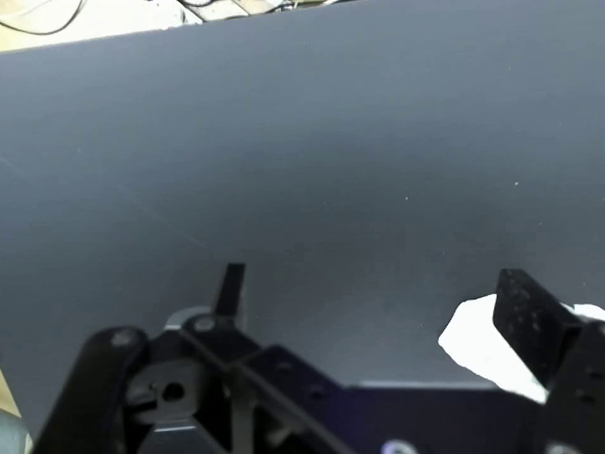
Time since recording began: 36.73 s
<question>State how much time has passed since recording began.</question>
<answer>36.73 seconds have passed since recording began.</answer>
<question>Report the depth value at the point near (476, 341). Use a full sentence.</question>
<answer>The distance from the camera to the point near (476, 341) comes out to 599 mm.</answer>
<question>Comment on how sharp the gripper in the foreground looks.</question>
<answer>The gripper in the foreground looks somewhat blurry.</answer>
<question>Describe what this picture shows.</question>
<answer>A black robotic gripper is seen over a dark, mostly empty flat surface, with a white crumpled-looking item at the lower right and some cables at the top left.</answer>
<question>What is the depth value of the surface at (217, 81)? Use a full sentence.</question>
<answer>The z-distance from the camera to the surface at (217, 81) is 494 mm.</answer>
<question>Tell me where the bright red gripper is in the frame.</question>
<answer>The gripper is black, not red; it's along the bottom.</answer>
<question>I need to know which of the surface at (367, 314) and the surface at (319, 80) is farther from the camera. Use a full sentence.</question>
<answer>For the surface at (367, 314) versus the surface at (319, 80), the deeper object is the surface at (367, 314).</answer>
